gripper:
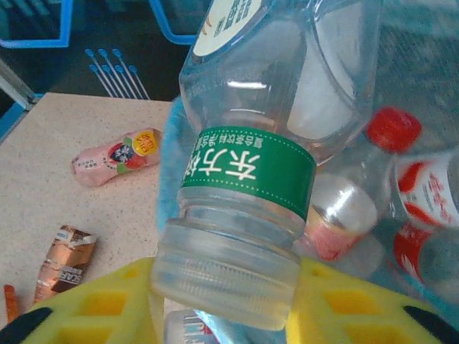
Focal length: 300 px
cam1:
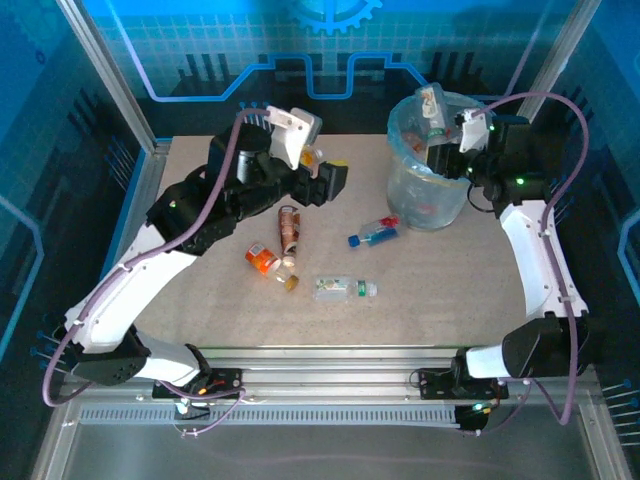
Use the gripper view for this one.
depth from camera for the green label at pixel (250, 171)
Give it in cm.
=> Somewhere near 7.9 centimeters.
